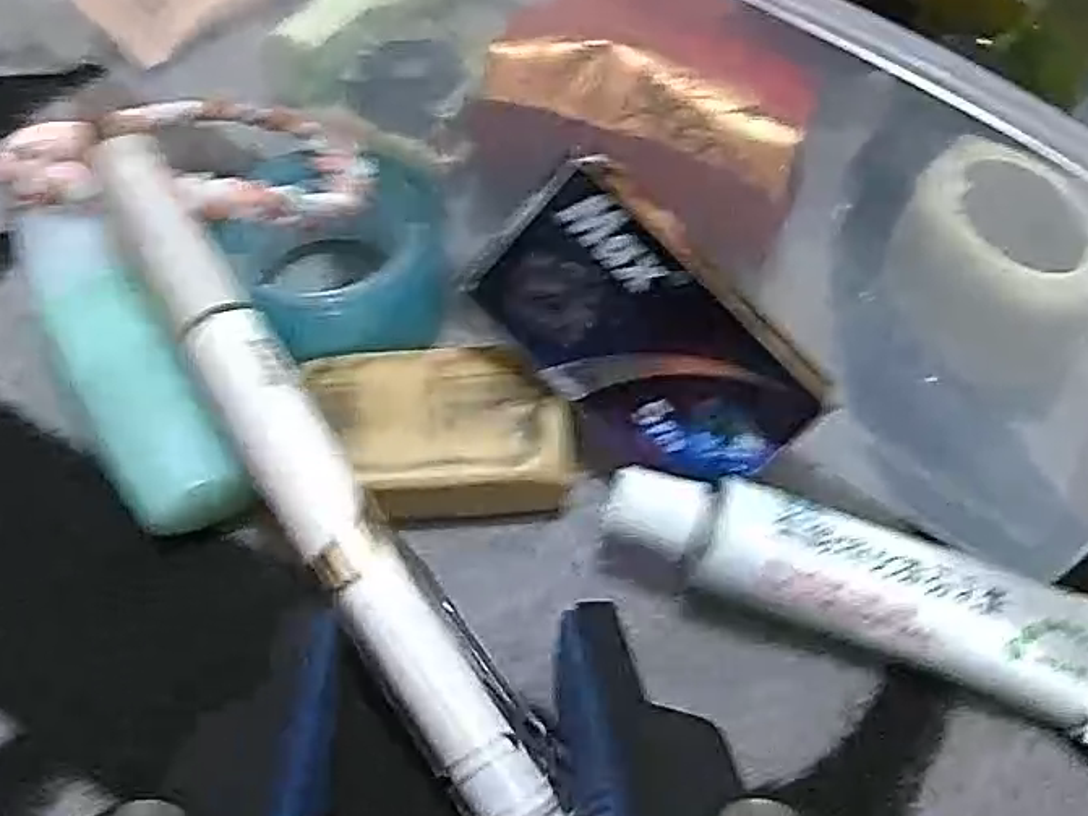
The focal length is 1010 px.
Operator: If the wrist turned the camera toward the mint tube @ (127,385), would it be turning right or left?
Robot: left
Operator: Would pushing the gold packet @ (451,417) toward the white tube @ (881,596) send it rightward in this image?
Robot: yes
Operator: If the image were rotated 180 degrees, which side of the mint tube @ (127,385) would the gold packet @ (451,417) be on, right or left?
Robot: left
